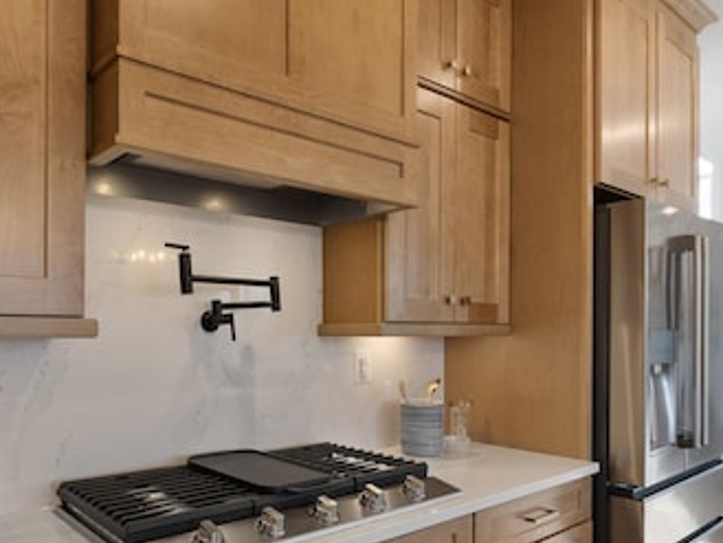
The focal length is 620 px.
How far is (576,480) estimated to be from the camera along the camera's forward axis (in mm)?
2051

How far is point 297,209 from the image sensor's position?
200 centimetres

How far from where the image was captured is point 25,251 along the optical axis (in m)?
1.18

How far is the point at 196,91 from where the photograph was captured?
4.52ft

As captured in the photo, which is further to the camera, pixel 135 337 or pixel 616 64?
pixel 616 64

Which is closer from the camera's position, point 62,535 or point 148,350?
point 62,535

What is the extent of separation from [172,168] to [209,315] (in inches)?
17.2

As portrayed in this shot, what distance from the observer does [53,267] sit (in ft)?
3.99

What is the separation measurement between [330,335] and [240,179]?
659mm

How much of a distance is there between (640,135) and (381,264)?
121 cm

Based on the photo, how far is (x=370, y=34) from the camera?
1777 millimetres

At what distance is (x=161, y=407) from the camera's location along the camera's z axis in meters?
1.66

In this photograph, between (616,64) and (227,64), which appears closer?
(227,64)

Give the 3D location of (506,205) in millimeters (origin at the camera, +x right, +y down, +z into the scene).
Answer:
(515, -227, 2399)

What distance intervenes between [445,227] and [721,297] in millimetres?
1239

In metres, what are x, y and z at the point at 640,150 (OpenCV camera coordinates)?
(1.01, -0.43, 2.50)

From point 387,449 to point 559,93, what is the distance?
4.55 ft

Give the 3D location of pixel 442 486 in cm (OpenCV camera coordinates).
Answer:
(21, 58, 164)

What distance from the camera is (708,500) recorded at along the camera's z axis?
2.47 meters

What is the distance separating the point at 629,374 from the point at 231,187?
1.43 meters

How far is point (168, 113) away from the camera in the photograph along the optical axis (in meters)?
1.32

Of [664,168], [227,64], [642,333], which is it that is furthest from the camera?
[664,168]

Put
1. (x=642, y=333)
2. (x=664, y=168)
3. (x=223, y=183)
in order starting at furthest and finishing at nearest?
(x=664, y=168), (x=642, y=333), (x=223, y=183)
